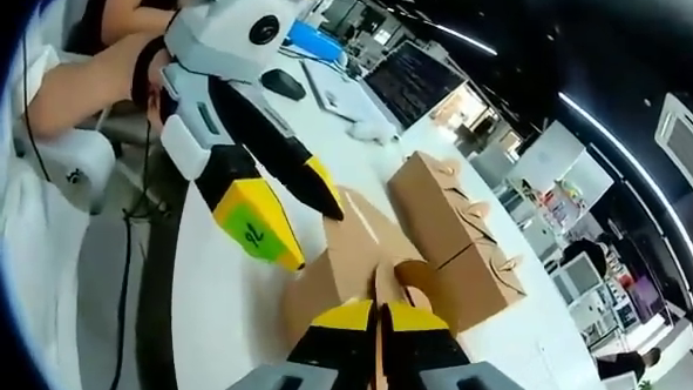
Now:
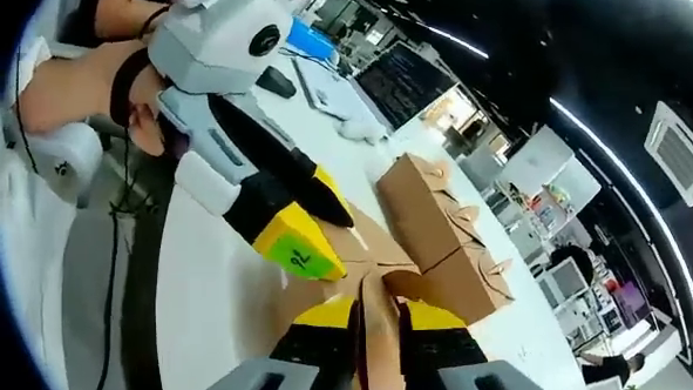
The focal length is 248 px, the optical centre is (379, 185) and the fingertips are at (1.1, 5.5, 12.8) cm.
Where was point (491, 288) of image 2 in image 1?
[503, 283]
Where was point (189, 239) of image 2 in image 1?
[202, 242]
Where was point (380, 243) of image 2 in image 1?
[393, 240]
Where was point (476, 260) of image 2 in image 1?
[488, 256]
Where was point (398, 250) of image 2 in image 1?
[408, 245]
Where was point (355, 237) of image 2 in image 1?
[368, 235]
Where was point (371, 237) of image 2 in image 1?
[382, 233]
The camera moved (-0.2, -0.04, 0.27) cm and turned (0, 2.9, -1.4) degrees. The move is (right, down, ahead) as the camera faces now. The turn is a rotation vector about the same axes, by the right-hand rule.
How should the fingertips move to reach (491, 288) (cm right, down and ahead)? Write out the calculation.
Same point in image 1: (503, 283)
Lens distortion: too large to triangulate
Estimated depth ~ 26.6 cm
Right of the camera ~ 14.0 cm
Down from the camera ~ 12.8 cm
Offset = (right, down, depth) - fingertips = (14.0, 12.8, 26.6) - (1.1, 5.5, 12.8) = (12.9, 7.3, 13.8) cm
Between the fingers? no
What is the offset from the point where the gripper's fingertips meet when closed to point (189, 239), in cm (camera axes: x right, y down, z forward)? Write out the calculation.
Same point in image 1: (202, 242)
Lens distortion: too large to triangulate
Estimated depth ~ 15.0 cm
Right of the camera ~ -15.0 cm
Down from the camera ~ 4.2 cm
Offset = (right, down, depth) - fingertips = (-15.0, 4.2, 15.0) - (1.1, 5.5, 12.8) = (-16.1, -1.3, 2.2) cm
Between the fingers? no
